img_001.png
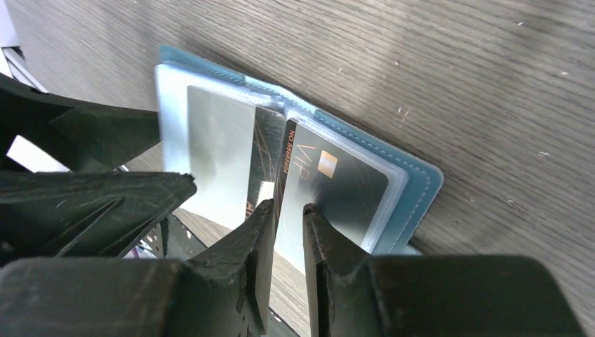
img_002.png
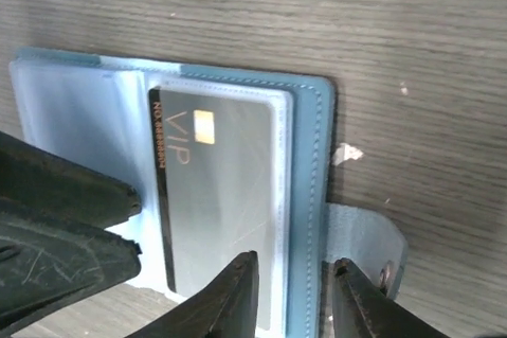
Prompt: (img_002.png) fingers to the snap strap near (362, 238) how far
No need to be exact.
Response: Roughly 25mm.

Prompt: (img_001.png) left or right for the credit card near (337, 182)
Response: Right.

